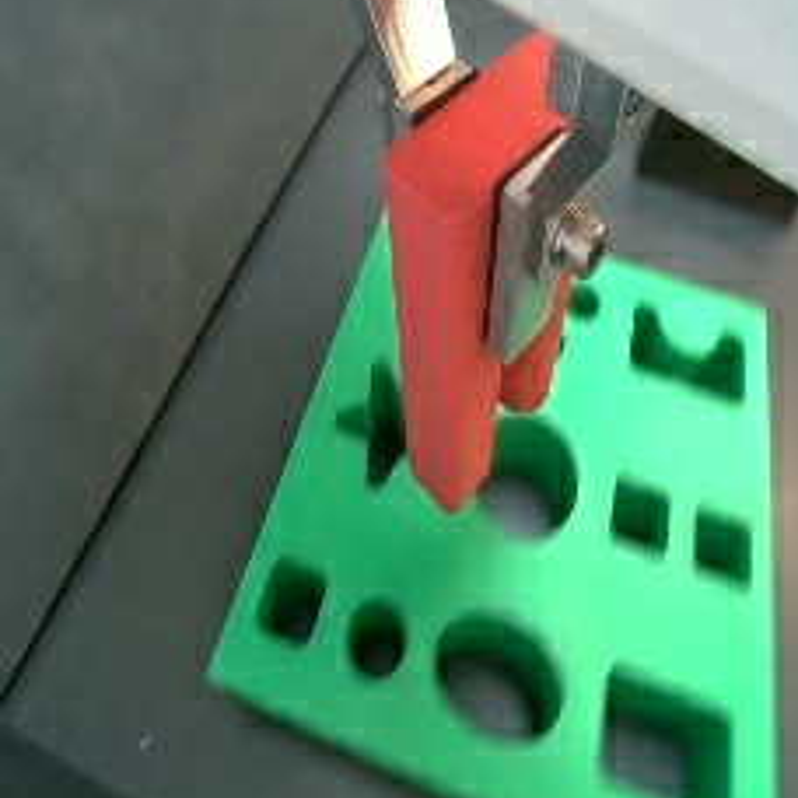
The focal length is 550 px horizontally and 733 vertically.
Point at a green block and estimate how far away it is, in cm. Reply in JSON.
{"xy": [526, 610], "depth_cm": 24.2}
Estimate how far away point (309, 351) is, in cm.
35.6
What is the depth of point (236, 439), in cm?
32.9
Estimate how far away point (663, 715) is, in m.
0.25
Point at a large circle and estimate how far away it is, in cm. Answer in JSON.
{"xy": [498, 677], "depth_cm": 27.5}
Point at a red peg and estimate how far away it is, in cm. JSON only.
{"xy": [456, 295], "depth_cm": 12.1}
